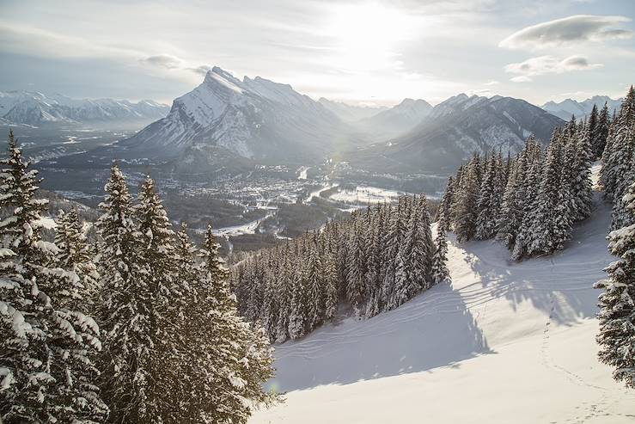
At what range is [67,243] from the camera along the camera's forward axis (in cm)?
1549

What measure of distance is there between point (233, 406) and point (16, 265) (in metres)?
11.7

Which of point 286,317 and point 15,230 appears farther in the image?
point 286,317

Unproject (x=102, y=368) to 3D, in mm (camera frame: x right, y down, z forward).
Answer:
(-8257, 6011, 14164)

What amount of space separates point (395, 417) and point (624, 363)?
36.6 feet

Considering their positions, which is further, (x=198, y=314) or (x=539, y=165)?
(x=539, y=165)

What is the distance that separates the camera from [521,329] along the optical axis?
3356 cm

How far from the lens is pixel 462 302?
44250 mm

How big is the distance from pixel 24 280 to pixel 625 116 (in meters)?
65.9

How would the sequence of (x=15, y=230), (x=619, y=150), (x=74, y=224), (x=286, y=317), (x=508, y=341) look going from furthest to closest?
(x=286, y=317), (x=619, y=150), (x=508, y=341), (x=74, y=224), (x=15, y=230)

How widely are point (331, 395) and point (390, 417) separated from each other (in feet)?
34.5

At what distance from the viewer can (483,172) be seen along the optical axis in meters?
65.4

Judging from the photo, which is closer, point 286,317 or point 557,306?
point 557,306

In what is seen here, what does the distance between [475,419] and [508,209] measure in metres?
40.7

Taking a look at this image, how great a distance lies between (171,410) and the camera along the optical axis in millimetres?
15258

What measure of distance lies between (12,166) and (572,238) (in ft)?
183

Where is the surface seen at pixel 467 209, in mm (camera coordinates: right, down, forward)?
(24762, -427, 61031)

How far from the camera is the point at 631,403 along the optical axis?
14969 millimetres

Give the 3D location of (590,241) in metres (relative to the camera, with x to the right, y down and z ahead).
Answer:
(33.16, 3.55, 44.72)

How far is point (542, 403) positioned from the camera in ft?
57.1

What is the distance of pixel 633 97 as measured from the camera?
54.6 meters

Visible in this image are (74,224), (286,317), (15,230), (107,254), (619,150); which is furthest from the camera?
(286,317)

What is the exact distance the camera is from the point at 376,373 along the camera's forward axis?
3697 centimetres
